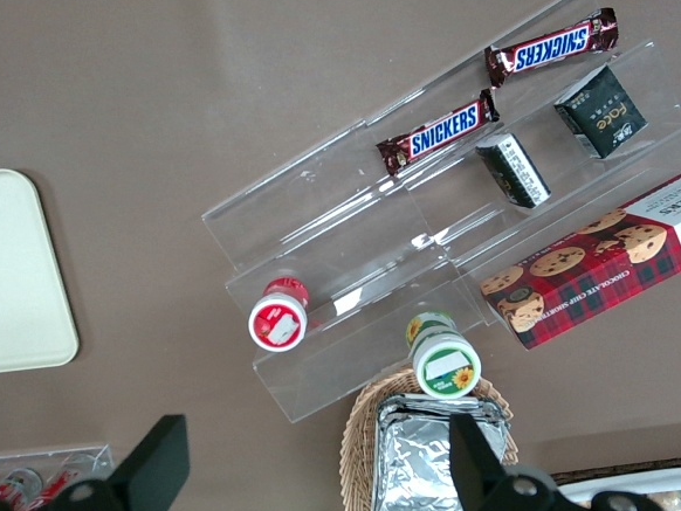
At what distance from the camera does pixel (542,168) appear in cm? 56.3
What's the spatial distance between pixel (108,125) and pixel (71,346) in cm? 28.6
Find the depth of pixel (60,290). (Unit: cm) 59.7
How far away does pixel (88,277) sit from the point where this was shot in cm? 59.7
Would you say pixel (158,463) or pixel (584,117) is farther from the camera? pixel (584,117)
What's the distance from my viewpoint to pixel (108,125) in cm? 55.3
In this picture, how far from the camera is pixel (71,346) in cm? 61.1
